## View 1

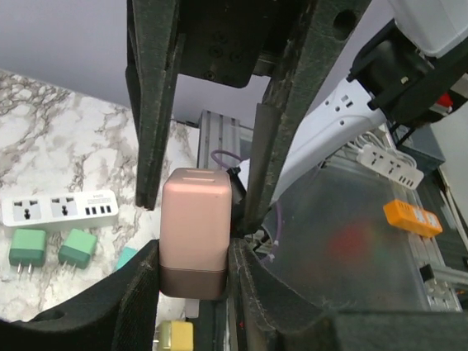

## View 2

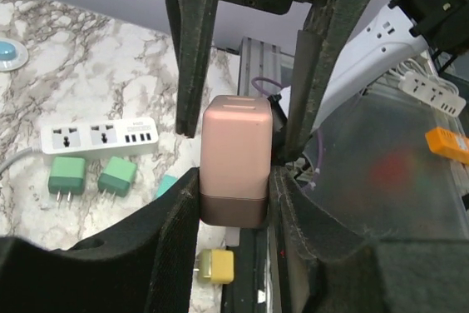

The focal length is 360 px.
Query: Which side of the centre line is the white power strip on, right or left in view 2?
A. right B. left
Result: B
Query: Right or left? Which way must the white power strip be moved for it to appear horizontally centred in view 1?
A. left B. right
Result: B
